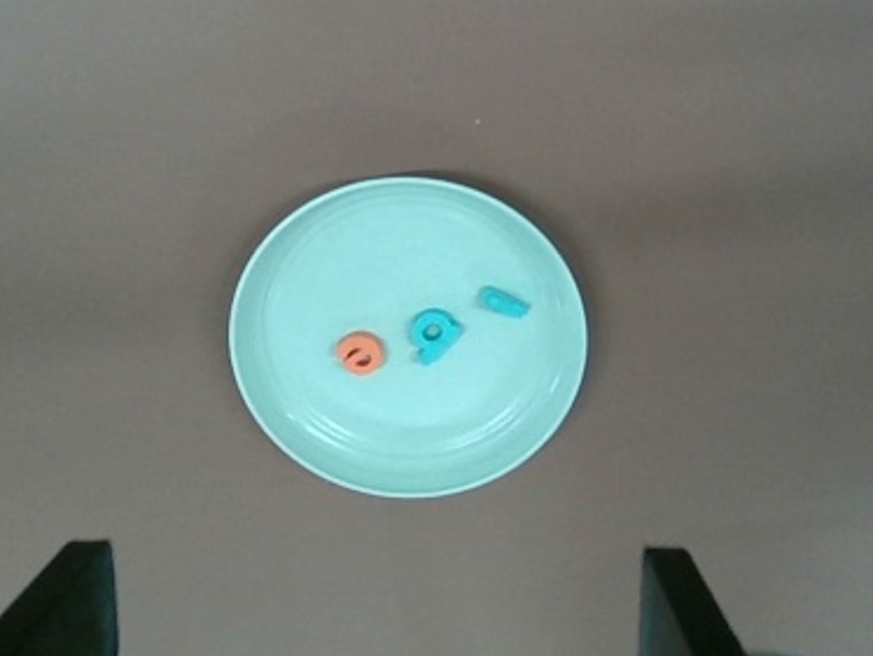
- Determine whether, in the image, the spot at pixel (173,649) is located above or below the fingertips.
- Below.
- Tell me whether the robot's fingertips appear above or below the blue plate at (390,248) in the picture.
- Below.
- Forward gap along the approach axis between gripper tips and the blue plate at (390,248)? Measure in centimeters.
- 34.7 cm.
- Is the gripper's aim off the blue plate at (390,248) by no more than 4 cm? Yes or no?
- Yes.
